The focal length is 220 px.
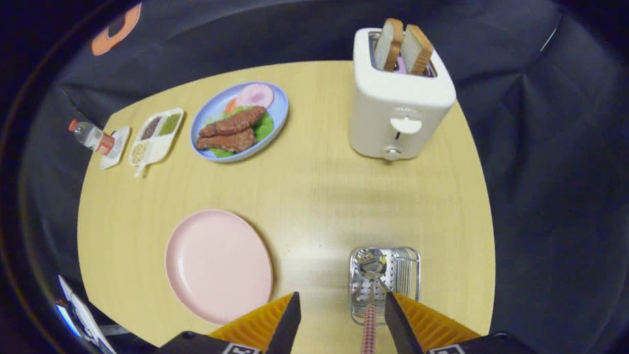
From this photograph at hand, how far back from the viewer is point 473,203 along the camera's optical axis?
31.0 cm

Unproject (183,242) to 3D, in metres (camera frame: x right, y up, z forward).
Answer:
(-0.231, -0.116, 0.312)

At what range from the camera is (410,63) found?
0.783 ft

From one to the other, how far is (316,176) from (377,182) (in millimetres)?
100

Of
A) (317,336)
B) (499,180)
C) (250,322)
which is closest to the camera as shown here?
(250,322)

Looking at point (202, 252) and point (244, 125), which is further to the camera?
point (244, 125)

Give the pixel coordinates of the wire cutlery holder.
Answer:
(409, 275)

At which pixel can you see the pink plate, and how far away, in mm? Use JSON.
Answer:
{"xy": [218, 266], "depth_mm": 300}

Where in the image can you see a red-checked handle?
(367, 344)

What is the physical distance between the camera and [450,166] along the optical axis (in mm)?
344

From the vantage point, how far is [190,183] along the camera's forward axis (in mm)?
370

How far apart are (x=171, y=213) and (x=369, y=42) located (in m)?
0.470

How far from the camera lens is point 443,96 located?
20.6 centimetres

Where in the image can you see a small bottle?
(90, 136)

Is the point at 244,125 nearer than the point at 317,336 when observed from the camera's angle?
No

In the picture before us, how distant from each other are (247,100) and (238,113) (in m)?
0.049

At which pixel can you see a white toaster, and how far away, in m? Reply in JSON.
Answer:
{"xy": [399, 100], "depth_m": 0.215}

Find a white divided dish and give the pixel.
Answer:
[156,134]

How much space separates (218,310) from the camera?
0.872 ft

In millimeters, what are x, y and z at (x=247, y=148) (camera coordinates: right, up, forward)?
(-112, 56, 352)

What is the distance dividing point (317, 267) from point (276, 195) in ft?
0.468

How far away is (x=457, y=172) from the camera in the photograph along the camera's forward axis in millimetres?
337

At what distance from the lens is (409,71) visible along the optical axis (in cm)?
24.7
